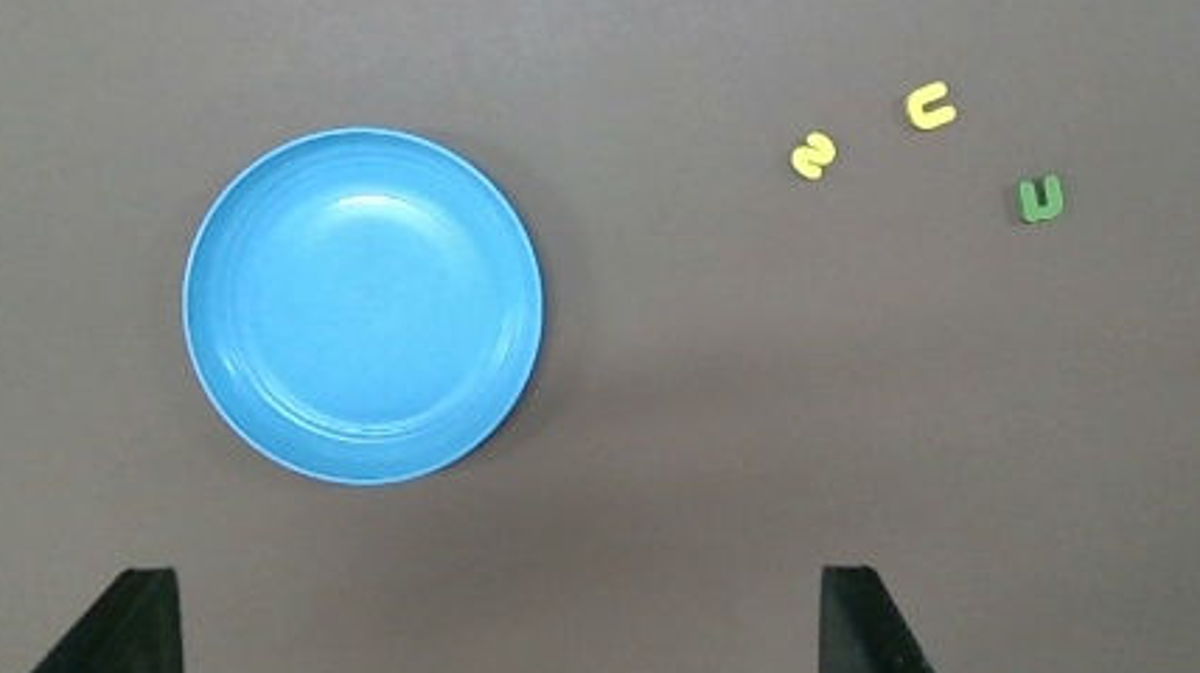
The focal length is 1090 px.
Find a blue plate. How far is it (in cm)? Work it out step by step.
Pixel: (360, 279)
Edge pixels: (237, 180), (489, 431)
Size in pixels = sqrt((489 - 237)**2 + (431 - 180)**2) = 356 px
True size ~ 19.7 cm
Distance = focal length * true size / size in pixels = 1090 * 19.7 / 356 = 60.3 cm
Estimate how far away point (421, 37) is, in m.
0.62
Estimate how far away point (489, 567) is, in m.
0.63
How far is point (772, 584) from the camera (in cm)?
63.1
